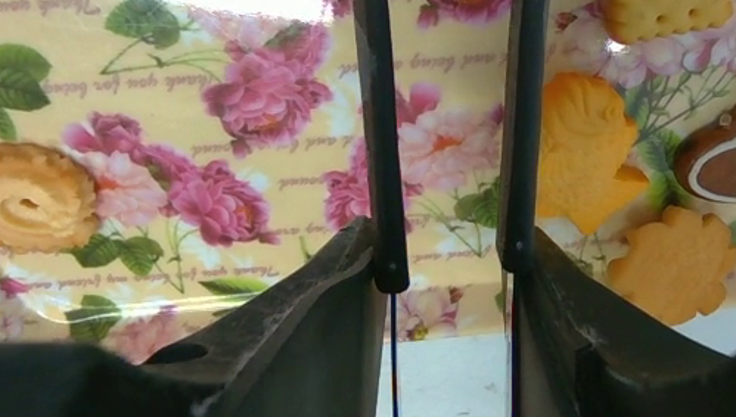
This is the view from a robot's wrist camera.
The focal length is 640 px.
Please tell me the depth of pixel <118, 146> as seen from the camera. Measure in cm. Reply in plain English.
The range from the camera to pixel <118, 146> is 20.3 cm.

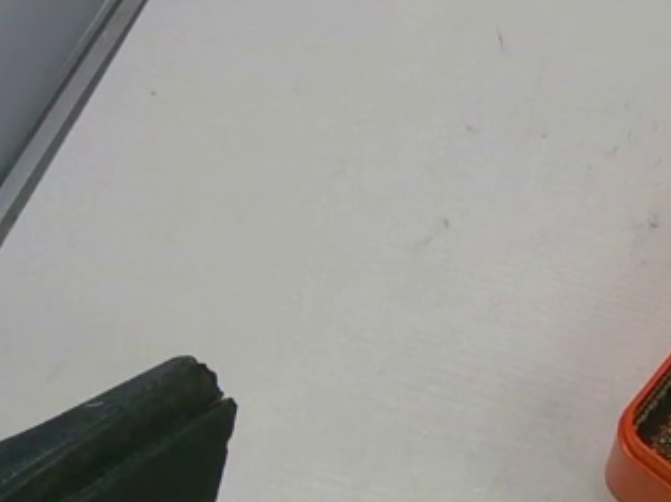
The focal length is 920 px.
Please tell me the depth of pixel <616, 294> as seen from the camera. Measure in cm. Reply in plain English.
The range from the camera to pixel <616, 294> is 39.4 cm.

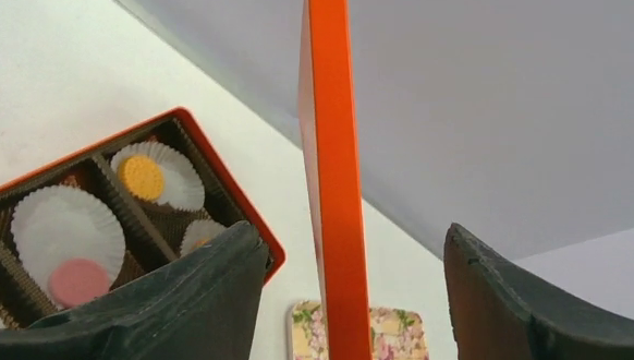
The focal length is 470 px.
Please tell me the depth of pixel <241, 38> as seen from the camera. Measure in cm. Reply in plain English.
The range from the camera to pixel <241, 38> is 62.4 cm.

